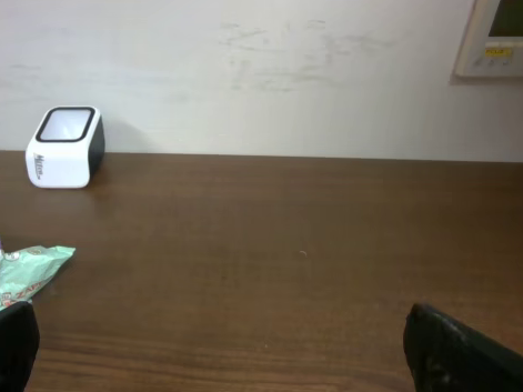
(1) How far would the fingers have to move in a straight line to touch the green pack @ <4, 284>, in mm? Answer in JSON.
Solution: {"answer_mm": 299}
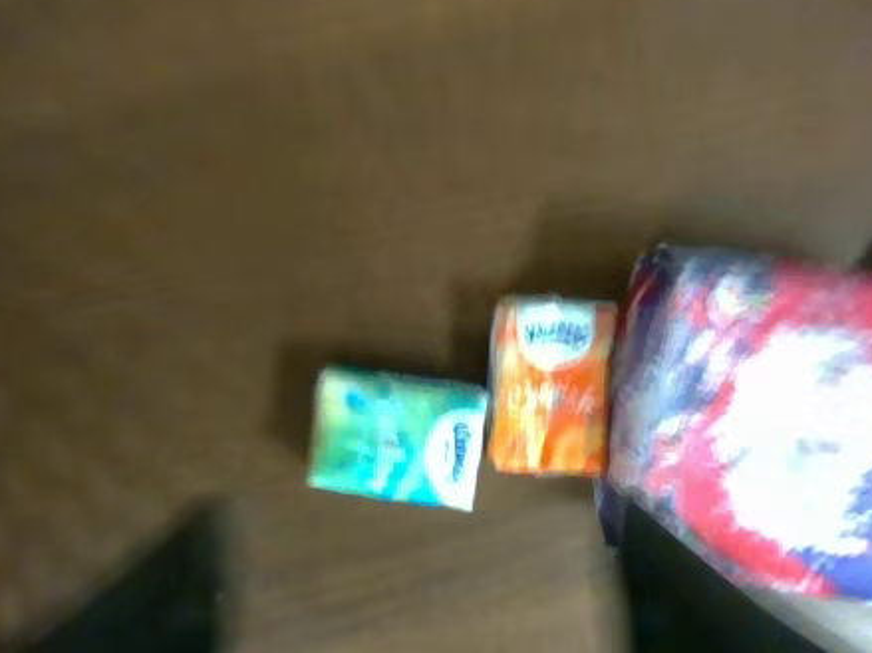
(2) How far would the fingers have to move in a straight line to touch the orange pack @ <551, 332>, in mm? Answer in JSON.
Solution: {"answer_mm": 196}
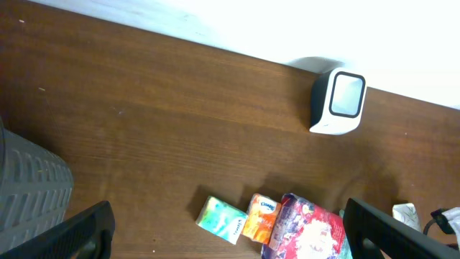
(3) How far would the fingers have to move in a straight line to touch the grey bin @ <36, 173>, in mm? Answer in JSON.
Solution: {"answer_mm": 227}
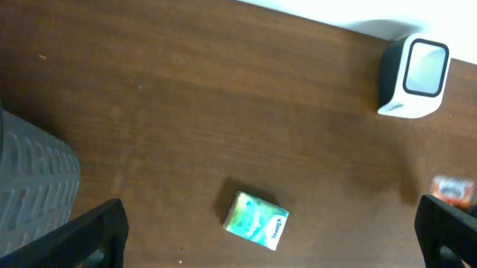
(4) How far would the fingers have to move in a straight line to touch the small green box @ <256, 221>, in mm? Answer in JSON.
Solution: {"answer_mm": 315}
